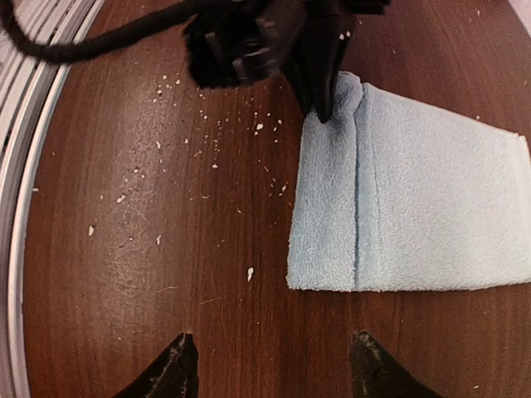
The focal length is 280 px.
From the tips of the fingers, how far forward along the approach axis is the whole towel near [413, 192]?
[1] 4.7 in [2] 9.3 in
[1] 4.7 in
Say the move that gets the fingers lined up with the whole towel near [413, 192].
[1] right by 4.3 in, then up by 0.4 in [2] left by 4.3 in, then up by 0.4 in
[1] right by 4.3 in, then up by 0.4 in
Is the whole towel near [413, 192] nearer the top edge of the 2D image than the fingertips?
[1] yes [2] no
[1] yes
